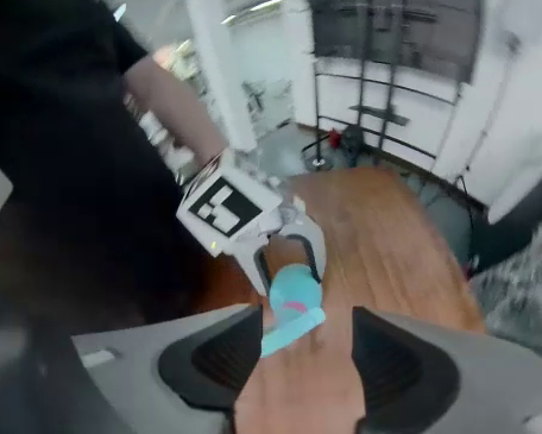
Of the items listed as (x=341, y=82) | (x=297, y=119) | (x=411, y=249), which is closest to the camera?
(x=411, y=249)

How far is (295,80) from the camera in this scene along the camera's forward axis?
71.07 inches

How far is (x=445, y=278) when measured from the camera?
0.255m

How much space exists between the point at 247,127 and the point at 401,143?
5.388ft

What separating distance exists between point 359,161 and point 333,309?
5.749ft

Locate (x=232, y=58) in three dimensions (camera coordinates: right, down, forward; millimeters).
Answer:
(-440, -1515, 1438)

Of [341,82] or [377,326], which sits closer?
[377,326]

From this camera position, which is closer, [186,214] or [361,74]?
[186,214]

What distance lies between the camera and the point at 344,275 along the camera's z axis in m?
0.317

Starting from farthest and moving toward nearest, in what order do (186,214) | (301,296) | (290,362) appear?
(290,362) > (301,296) > (186,214)

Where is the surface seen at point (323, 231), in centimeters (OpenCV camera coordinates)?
(11.7, 3.2, 38.8)

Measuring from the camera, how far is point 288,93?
12.573 feet

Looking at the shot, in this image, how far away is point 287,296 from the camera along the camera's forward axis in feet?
0.643

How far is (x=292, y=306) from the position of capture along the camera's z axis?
173 millimetres

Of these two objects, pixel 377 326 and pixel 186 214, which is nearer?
pixel 377 326

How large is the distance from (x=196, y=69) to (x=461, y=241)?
19.098 feet

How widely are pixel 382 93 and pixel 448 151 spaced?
709mm

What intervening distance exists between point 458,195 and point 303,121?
2.003 m

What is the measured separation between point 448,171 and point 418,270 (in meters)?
1.455

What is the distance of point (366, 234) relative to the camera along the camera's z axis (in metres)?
0.361

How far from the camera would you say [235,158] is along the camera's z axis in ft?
0.540

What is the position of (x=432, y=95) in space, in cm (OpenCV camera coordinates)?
(103.5, -84.1, 76.7)

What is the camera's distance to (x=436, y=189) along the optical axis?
120.6 centimetres
